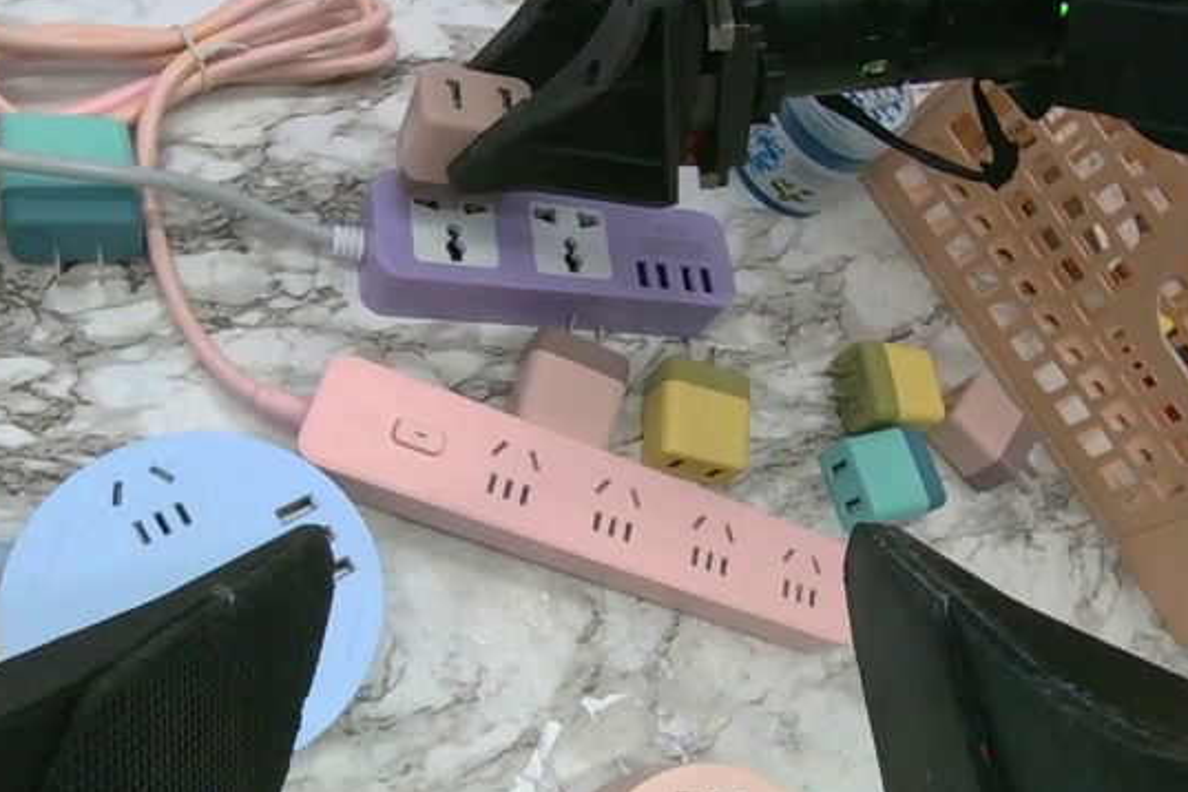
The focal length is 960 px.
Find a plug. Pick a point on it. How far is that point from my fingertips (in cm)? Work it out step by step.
Where the fingertips would meet: at (587, 545), depth ≈ 14.9 cm
Plug: at (465, 98), depth ≈ 32.4 cm
Ahead = object depth - fingertip depth = 32.4 - 14.9 = 17.5 cm
Right of the fingertips ≈ -5.0 cm
Down from the fingertips ≈ -12.9 cm
Distance = √(ahead² + right² + down²) = √(17.5² + (-5.0)² + (-12.9)²) = 22.3 cm
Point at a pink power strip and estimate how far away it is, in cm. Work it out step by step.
Pixel: (434, 459)
Opposite edges: (563, 568), (607, 452)
Span in pixels = √((607 - 563)² + (568 - 452)²) = 124 px
Real span ≈ 4.7 cm
Distance from the camera = focal length × real span / span in pixels = 960 × 4.7 / 124 = 36.4 cm
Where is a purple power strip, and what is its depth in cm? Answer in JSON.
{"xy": [525, 257], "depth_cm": 38.6}
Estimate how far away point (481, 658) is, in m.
0.348
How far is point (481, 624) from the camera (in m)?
0.352
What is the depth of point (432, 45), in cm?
44.4
